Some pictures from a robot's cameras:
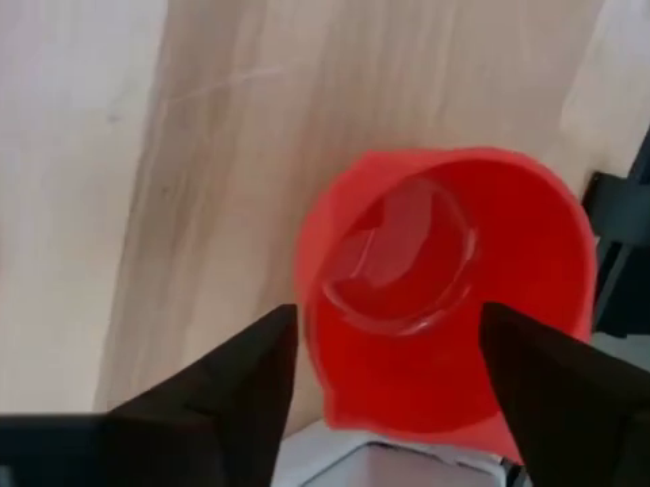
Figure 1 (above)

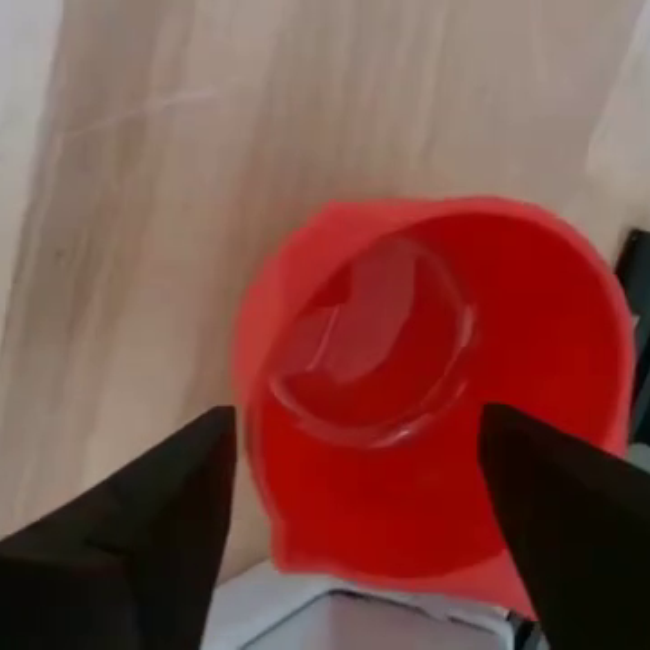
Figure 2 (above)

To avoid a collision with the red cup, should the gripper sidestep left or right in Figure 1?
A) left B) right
A)
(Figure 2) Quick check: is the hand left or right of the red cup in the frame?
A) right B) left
B)
